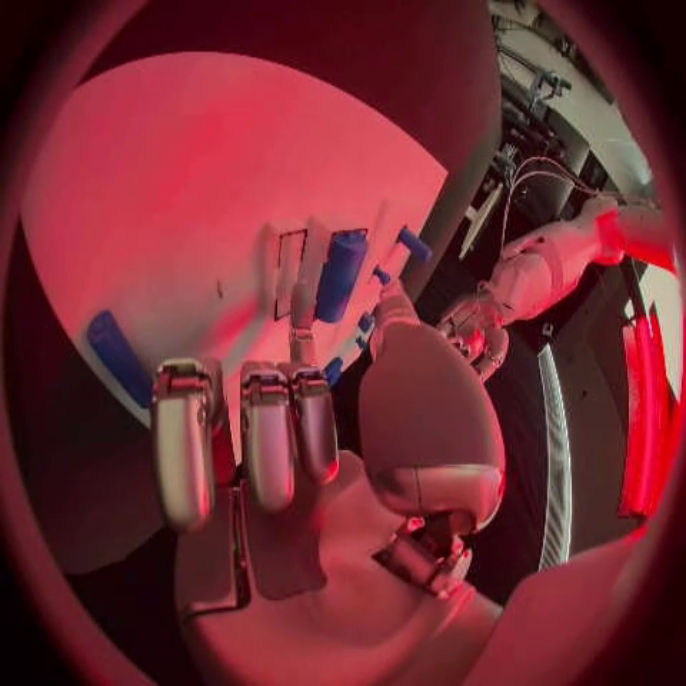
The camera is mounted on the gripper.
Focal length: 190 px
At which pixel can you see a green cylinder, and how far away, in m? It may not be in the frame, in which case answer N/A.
N/A
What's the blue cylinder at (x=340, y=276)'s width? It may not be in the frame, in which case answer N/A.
approximately 0.027 m
